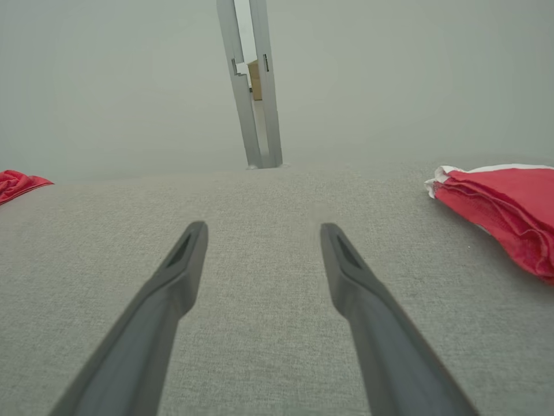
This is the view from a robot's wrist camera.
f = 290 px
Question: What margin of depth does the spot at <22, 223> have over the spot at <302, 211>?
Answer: Approximately 5.2 cm

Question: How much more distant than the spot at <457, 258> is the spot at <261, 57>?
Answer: Approximately 37.4 cm

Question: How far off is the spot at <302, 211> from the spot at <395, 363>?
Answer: Approximately 26.2 cm

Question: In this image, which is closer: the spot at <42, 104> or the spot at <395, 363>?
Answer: The spot at <395, 363>

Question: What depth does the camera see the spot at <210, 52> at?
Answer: Approximately 62.4 cm

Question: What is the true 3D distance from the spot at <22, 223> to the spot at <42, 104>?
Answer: Approximately 53.7 cm

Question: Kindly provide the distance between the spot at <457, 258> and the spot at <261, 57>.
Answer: Approximately 56.0 cm

